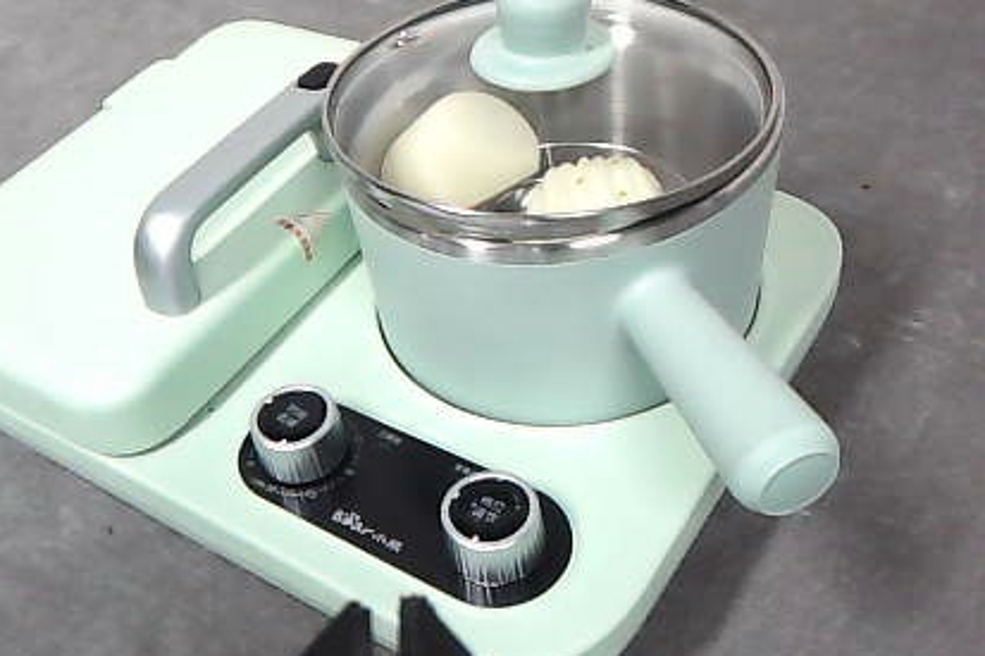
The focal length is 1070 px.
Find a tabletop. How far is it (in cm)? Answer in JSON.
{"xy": [933, 645], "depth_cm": 37.1}
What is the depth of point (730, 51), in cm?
38.5
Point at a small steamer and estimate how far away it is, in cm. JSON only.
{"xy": [552, 275], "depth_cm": 34.2}
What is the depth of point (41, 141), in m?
0.697
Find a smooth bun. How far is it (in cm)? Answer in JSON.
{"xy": [461, 151], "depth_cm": 40.6}
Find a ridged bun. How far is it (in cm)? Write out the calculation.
Pixel: (592, 182)
Opposite edges: (523, 196), (655, 174)
Size in the image = √((655 - 523)² + (196 - 174)²) = 134 px
Physical size ≈ 4.8 cm
Distance from the camera = focal length · physical size / size in the image = 1070 · 4.8 / 134 = 38.3 cm
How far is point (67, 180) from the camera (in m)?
0.500
